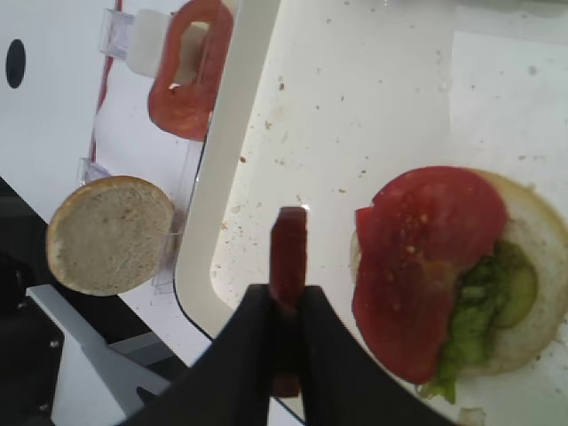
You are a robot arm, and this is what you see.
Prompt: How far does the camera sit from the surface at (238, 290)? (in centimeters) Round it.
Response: Close to 29 cm.

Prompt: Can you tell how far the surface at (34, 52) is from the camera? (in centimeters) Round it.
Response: Roughly 48 cm from the viewpoint.

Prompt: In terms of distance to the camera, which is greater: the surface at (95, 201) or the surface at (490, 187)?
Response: The more distant is the surface at (95, 201).

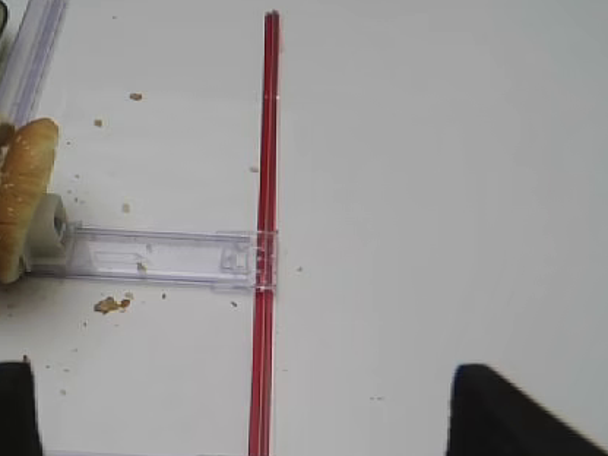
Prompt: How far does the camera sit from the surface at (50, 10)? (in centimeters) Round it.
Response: Close to 52 cm.

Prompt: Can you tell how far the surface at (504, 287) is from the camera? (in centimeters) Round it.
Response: Roughly 41 cm from the viewpoint.

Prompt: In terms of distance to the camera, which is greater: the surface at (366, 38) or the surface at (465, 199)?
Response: The more distant is the surface at (366, 38).

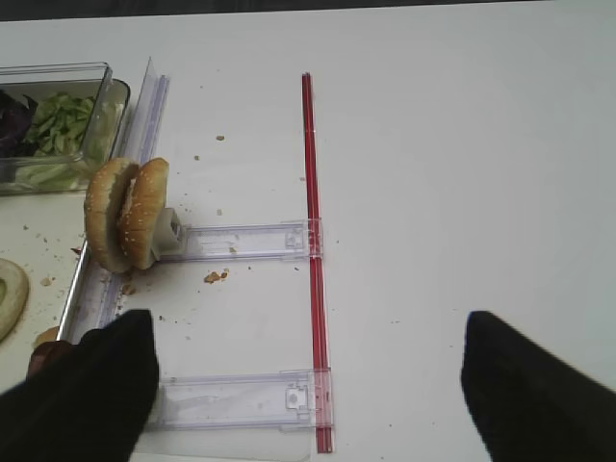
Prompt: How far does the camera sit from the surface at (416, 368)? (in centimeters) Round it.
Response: Close to 34 cm.

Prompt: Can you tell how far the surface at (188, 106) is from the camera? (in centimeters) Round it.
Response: Roughly 51 cm from the viewpoint.

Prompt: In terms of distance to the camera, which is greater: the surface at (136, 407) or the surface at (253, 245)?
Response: The more distant is the surface at (253, 245).

